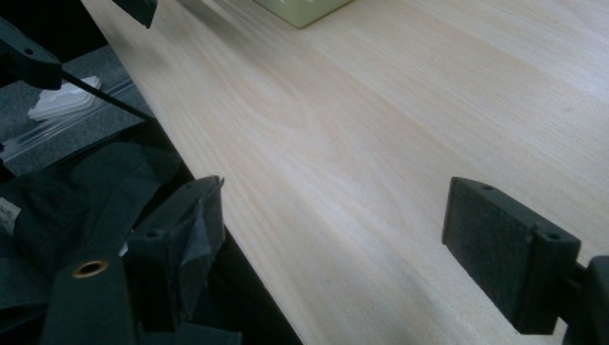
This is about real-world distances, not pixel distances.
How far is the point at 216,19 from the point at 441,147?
0.195m

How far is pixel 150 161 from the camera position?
287mm

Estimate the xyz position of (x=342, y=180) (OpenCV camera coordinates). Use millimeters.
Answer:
(19, 4, 152)

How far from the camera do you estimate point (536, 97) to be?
16.6cm

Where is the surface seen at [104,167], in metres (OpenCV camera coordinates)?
(-0.186, -0.005, 0.288)

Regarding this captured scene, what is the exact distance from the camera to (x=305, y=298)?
124 mm

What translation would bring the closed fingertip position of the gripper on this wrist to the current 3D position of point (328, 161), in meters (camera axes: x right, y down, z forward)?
(0.003, -0.012, 0.046)

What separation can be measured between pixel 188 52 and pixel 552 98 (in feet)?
0.748

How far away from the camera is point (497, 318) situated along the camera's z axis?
0.113m

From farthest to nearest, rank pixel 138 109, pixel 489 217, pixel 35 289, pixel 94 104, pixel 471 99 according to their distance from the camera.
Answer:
pixel 94 104 > pixel 138 109 > pixel 35 289 > pixel 471 99 > pixel 489 217

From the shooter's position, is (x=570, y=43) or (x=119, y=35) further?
(x=119, y=35)

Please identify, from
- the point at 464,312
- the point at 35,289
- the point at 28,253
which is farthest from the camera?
the point at 28,253

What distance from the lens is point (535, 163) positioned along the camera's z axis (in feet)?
0.476

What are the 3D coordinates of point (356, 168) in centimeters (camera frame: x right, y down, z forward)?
(2.6, -0.2, 15.5)

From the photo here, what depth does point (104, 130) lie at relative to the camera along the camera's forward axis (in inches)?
42.04

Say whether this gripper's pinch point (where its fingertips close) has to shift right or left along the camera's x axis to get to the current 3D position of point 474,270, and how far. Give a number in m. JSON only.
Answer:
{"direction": "right", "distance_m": 0.038}

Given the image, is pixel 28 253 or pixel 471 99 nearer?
pixel 471 99

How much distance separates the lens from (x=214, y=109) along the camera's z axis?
189mm

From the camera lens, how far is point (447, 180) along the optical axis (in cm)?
14.6

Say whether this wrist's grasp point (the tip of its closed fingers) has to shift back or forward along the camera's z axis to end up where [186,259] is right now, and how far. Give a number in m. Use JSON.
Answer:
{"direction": "back", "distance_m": 0.042}

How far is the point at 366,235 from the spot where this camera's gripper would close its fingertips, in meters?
0.036

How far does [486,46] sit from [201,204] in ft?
0.649

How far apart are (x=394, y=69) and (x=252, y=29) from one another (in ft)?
0.362

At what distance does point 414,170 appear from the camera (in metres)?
0.150

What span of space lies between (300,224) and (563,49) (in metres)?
0.187

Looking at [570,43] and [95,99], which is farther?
[95,99]

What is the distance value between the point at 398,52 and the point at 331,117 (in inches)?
2.68
